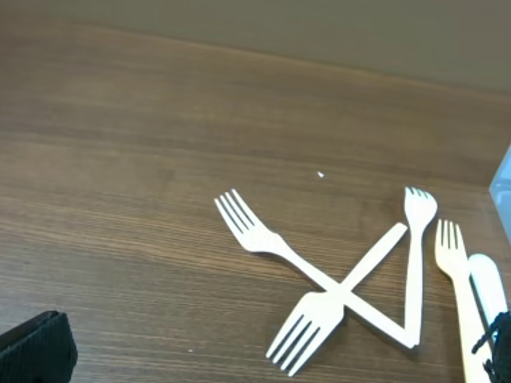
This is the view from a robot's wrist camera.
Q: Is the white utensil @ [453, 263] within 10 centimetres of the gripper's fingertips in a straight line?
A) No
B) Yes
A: A
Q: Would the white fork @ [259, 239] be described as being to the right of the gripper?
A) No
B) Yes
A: A
